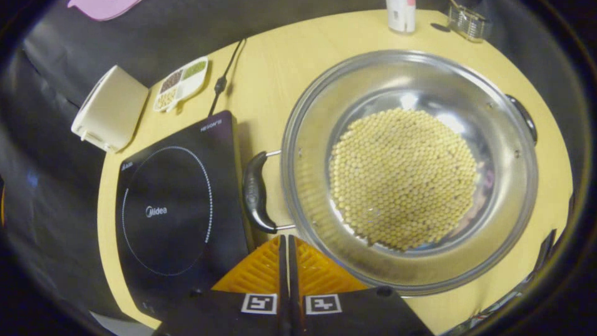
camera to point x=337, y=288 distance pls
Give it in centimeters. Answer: 8.3 cm
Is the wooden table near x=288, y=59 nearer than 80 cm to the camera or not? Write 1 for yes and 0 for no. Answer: 1
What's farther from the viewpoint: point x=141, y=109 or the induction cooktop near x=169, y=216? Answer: point x=141, y=109
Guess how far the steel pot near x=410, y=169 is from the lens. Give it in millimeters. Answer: 214 mm
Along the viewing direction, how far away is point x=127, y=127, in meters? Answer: 0.336 m
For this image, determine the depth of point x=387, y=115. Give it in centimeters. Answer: 24.4 cm
